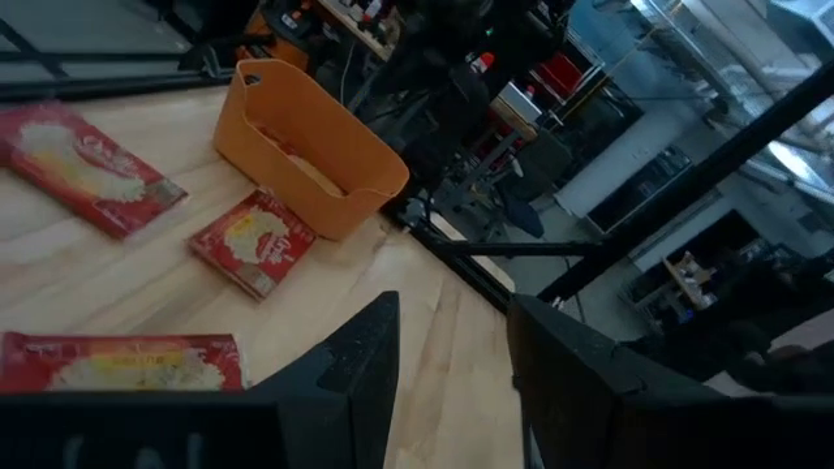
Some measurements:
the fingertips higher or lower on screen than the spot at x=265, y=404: higher
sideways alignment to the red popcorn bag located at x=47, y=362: left by 27.2 centimetres
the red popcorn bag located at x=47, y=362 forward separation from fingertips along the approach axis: 14.8 centimetres
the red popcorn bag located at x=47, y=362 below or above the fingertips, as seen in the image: below
